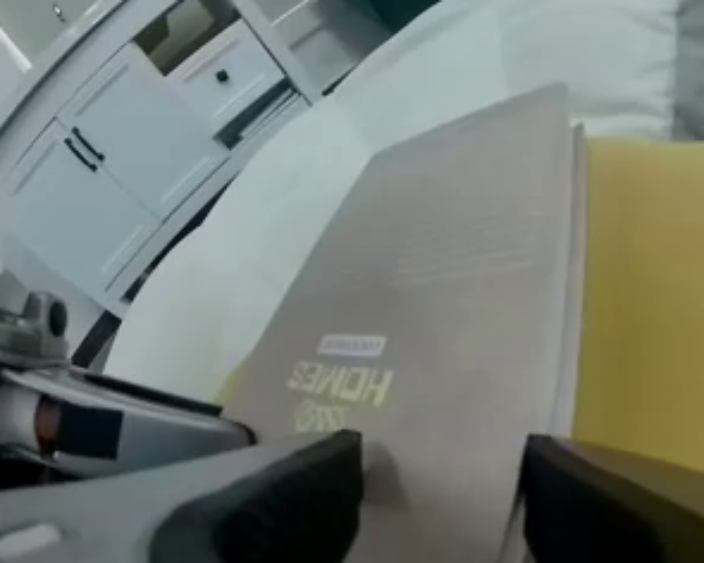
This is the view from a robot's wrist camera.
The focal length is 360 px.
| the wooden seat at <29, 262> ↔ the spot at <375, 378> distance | Can't see any wooden seat |
